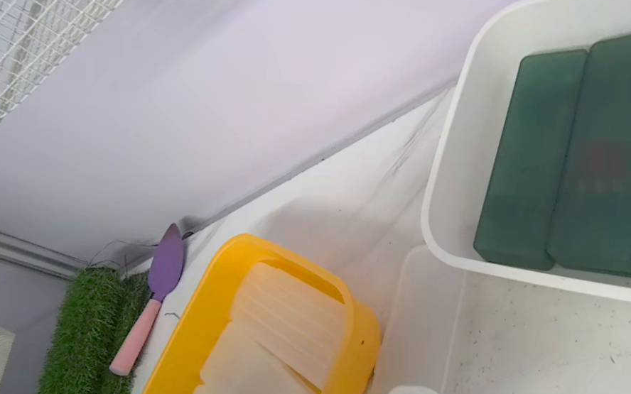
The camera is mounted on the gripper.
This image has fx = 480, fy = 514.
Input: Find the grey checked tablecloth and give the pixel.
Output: Not visible
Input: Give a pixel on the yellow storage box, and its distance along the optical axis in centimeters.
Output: (x=365, y=334), 43.5 cm
